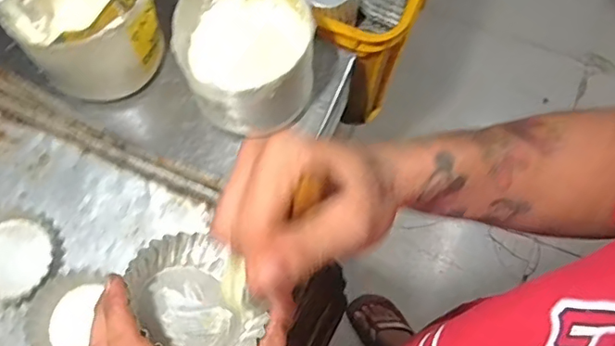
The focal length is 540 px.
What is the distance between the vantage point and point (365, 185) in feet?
0.918

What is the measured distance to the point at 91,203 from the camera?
0.558 metres

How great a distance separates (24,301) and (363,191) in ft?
1.335

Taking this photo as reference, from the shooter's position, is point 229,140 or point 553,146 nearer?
point 553,146

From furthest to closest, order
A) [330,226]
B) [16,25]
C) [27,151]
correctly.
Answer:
[16,25]
[27,151]
[330,226]

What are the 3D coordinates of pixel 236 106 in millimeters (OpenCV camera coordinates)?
(-87, -79, 664)

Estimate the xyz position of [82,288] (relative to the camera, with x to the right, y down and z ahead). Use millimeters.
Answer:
(-226, 116, 525)

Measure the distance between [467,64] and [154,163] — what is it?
1387mm

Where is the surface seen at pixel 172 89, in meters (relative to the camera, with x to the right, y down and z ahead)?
(-0.194, -0.117, 0.783)

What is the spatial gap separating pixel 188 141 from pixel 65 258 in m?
0.260

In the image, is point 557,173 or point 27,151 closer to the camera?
point 557,173

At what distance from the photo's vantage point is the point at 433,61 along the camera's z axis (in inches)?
69.61

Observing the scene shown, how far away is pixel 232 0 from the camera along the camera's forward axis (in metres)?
0.742

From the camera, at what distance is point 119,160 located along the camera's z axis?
0.562 meters

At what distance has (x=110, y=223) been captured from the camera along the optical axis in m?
0.546

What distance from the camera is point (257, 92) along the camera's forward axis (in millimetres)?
638

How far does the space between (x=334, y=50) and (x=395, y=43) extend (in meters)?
0.091

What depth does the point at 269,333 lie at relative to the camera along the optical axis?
359 mm

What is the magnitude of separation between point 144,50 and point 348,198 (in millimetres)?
535

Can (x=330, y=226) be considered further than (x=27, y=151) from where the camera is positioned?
No

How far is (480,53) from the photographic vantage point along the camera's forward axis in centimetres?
171.6

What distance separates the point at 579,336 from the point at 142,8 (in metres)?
0.582

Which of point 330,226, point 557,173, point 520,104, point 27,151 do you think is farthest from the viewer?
point 520,104
